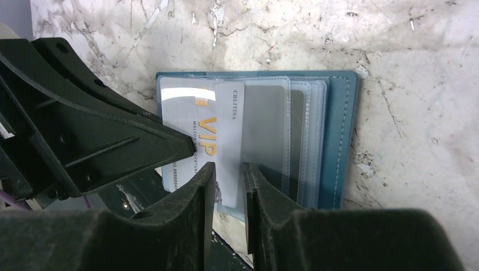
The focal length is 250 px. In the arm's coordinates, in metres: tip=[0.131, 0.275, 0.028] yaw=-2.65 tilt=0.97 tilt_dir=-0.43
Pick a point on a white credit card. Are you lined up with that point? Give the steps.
White credit card: pixel (201, 103)
Going straight down, the gripper lands at: (240, 164)
Offset right in the picture ≈ -0.025 m
Offset up in the picture ≈ 0.038 m
Picture right, in the arm's axes = (cos(yaw), sin(yaw)) = (cos(-2.65), sin(-2.65)) = (-0.882, -0.472)
Picture up, in the arm's axes = (-sin(yaw), cos(yaw)) = (0.472, -0.882)
Move = offset right × picture right + offset up × picture up = -0.025 × (-0.882, -0.472) + 0.038 × (0.472, -0.882) = (0.040, -0.022) m
Goal = tip + move = (0.131, 0.275) + (0.040, -0.022) = (0.171, 0.253) m
Distance to move = √(0.040² + (-0.022)²) = 0.046 m
Lined up (within 0.02 m)? 0.046 ≥ 0.02, so no
